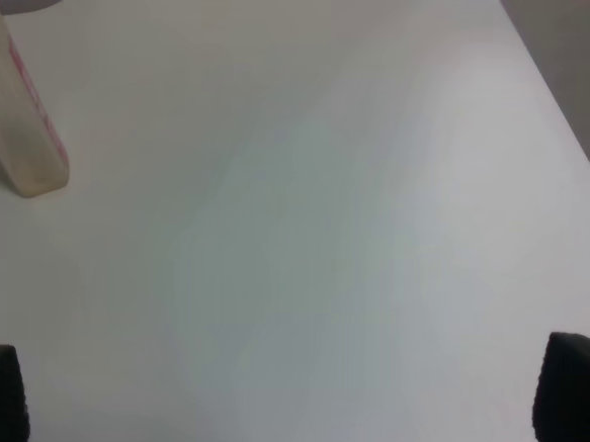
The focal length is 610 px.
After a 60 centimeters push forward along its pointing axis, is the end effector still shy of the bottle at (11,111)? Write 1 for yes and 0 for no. 0
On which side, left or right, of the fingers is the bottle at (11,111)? left
